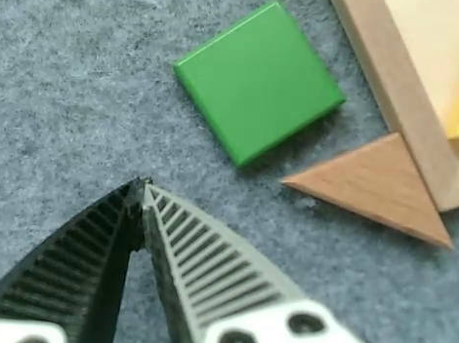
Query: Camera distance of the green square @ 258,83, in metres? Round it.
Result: 0.12 metres.
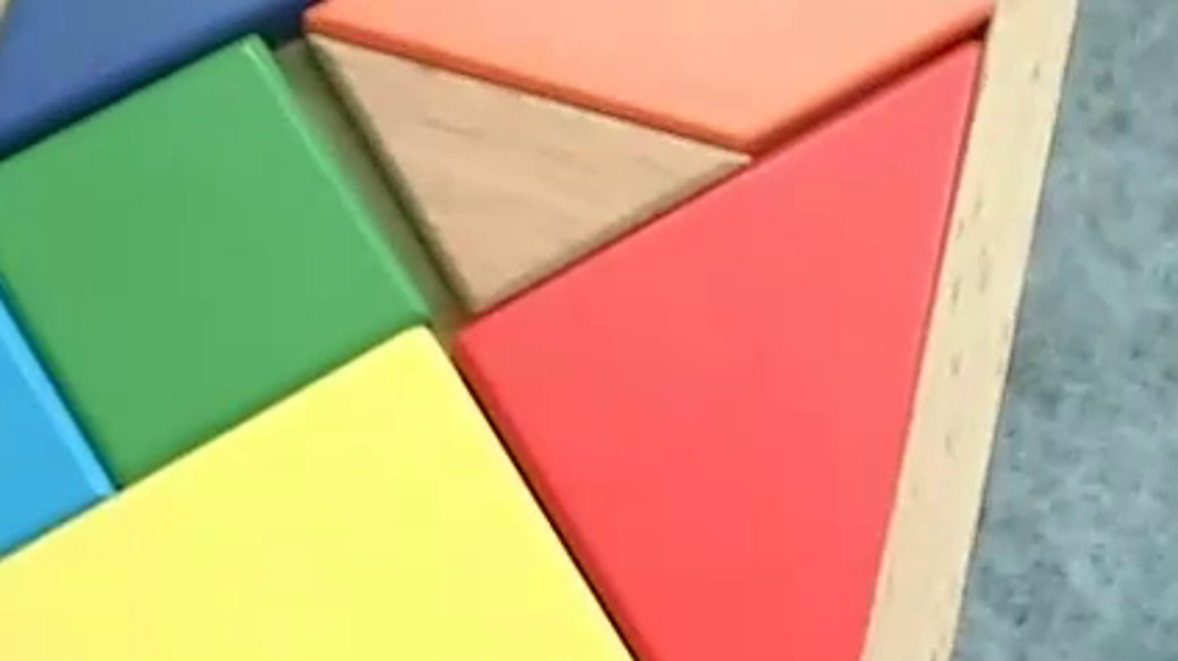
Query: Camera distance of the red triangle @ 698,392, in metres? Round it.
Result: 0.13 metres.
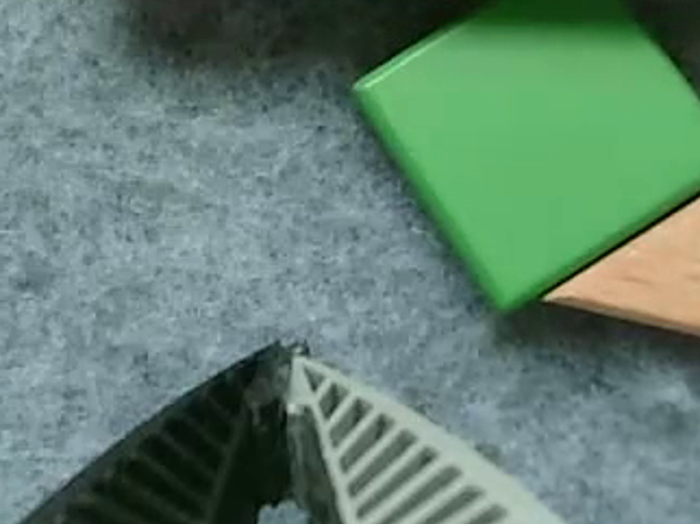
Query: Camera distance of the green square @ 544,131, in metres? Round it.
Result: 0.12 metres.
